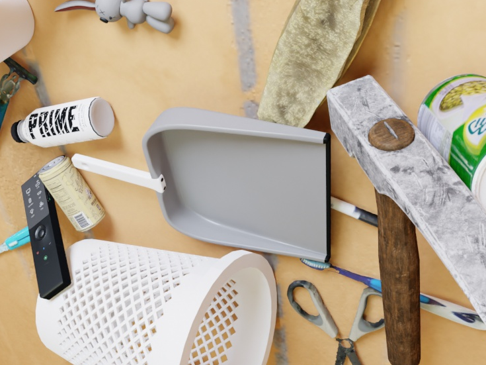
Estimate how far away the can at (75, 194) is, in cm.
66.5
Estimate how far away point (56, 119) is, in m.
0.593
